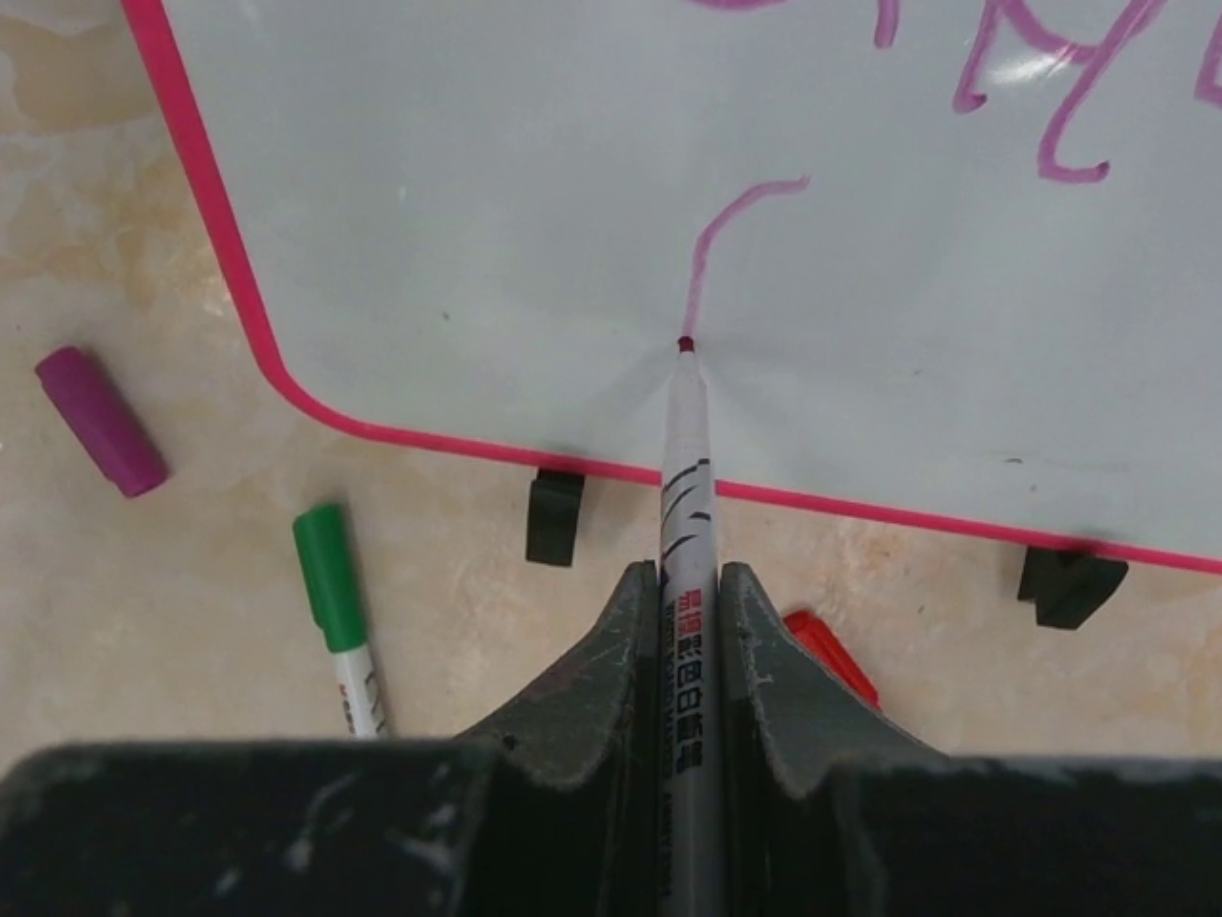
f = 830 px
If a laser pointer held at the purple cap seen at (104, 423) put its dot on the short purple stroke, in which direction across the image was it shining, right or left?
A) left
B) right
-> B)
To put a marker next to the short purple stroke on the side farthest from the purple cap seen at (104, 423), should it go on the right or left of the short purple stroke in the photo?
A) right
B) left
-> A)
Counting pixel rows from the top of the image, which of the purple cap seen at (104, 423) or the short purple stroke has the higher row index?
A) the purple cap
B) the short purple stroke
-> A)
If the photo were flipped upside down, which of the purple cap seen at (104, 423) or the short purple stroke would end up nearer the top edge?
A) the short purple stroke
B) the purple cap
-> B)
